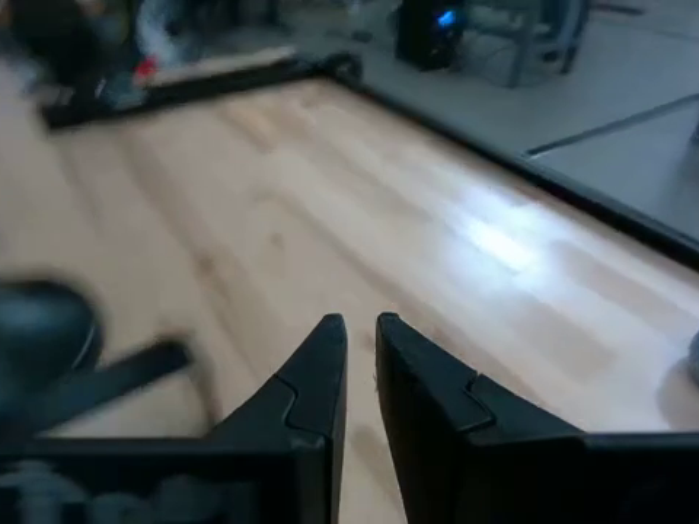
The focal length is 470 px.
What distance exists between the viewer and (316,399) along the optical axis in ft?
0.221

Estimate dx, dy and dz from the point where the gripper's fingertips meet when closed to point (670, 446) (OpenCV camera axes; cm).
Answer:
(1.9, -0.4, -7.3)

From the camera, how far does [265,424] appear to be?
0.060 metres

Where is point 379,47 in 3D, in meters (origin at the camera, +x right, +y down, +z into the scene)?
(0.241, -1.771, 3.913)

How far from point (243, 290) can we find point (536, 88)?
11.051ft

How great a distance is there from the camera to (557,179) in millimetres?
506

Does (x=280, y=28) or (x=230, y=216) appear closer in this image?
(x=230, y=216)

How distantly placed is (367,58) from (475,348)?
3.704m

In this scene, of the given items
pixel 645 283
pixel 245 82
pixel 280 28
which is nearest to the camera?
pixel 645 283

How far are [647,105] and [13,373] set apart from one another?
11.932 feet

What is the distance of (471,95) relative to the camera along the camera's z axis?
3.090 metres

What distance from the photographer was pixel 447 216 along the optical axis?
472 millimetres

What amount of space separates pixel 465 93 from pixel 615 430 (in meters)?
3.115

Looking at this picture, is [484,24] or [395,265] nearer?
[395,265]

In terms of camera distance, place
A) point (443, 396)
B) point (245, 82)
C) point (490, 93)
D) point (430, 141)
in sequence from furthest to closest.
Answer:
point (490, 93)
point (245, 82)
point (430, 141)
point (443, 396)

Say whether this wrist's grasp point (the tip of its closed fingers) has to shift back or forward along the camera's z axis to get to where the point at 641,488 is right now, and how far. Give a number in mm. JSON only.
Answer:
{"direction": "back", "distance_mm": 74}

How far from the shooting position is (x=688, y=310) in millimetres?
378

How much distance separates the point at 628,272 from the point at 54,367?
1.404ft

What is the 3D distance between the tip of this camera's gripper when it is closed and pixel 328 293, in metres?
0.270

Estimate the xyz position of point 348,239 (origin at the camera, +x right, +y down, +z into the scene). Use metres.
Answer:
(-0.001, -0.021, 0.436)

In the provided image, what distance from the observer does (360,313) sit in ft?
1.189

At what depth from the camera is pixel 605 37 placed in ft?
13.945

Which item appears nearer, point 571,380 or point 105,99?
point 571,380

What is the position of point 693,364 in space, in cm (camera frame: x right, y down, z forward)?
(22.6, 6.8, 32.2)

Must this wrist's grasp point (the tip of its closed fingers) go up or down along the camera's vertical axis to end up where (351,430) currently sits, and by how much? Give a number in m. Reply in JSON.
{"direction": "down", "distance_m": 0.083}

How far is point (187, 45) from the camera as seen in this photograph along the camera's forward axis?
3.133 meters

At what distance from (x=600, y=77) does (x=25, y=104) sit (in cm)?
372.7
